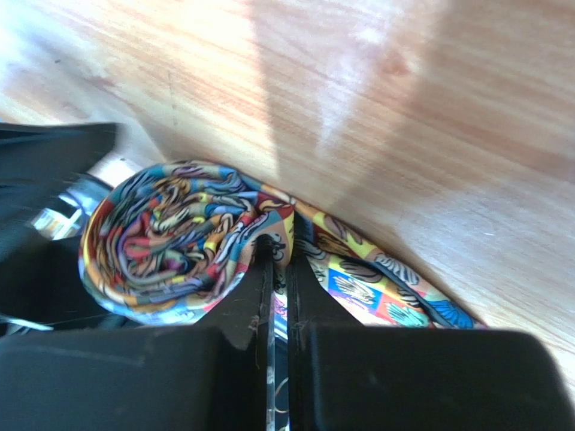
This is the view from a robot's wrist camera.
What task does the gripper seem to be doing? Handling a rolled-up cloth
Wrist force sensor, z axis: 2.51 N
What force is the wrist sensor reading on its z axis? 2.51 N
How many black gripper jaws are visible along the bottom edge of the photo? There are two black gripper jaws along the bottom edge.
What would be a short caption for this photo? Colorful patterned fabric at a gripper
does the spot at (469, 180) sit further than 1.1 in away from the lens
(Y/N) Y.
